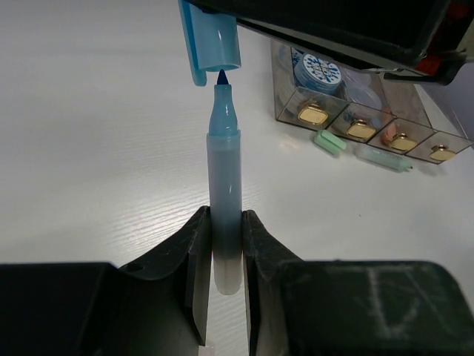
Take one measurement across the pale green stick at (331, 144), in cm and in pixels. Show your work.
Actual size ~ 4.4 cm
Edge pixels: (316, 133), (341, 151)
Size in pixels = sqrt((341 - 316)**2 + (151 - 133)**2) = 31 px
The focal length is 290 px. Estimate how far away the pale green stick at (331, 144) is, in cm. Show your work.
Depth = focal length * actual size / size in pixels = 290 * 4.4 / 31 = 41.2 cm
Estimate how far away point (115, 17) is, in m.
0.404
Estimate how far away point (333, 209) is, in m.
0.369
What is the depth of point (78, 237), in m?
0.253
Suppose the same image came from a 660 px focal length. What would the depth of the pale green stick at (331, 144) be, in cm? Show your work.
Depth = focal length * actual size / size in pixels = 660 * 4.4 / 31 = 93.7 cm
